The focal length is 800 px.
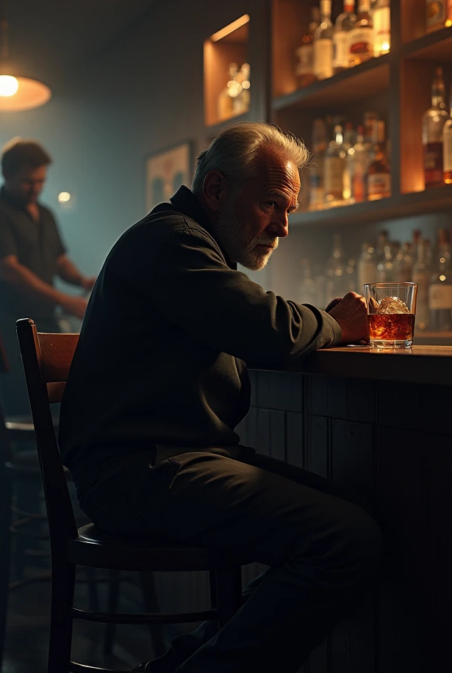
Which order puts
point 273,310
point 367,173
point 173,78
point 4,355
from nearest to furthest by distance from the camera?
point 273,310 < point 4,355 < point 367,173 < point 173,78

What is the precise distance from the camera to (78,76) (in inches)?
199

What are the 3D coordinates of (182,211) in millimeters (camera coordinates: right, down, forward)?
(-82, -236, 1504)

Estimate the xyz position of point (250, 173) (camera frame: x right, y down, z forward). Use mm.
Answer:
(47, -303, 1489)

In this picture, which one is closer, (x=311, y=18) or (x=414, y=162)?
(x=414, y=162)

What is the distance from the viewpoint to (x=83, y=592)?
305 cm

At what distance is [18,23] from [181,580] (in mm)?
3226

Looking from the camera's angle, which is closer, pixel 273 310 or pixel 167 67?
pixel 273 310

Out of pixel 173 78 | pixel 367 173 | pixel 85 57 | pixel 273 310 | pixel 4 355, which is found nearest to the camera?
pixel 273 310

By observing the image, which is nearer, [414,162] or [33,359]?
[33,359]

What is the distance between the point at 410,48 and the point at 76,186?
318 cm

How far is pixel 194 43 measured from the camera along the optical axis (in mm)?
3717

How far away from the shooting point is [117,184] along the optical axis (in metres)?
4.67

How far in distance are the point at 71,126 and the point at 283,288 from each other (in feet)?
8.27

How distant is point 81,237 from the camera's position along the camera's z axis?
5166 mm

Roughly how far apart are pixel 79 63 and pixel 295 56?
230cm

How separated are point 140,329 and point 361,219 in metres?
1.72

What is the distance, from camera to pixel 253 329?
1250mm

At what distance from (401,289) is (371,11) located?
1.69m

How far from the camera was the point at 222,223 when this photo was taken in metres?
1.52

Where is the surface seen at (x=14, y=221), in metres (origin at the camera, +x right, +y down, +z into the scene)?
(-0.99, -0.54, 3.72)

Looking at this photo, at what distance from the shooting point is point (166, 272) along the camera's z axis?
1.29 m

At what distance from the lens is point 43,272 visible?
390 cm
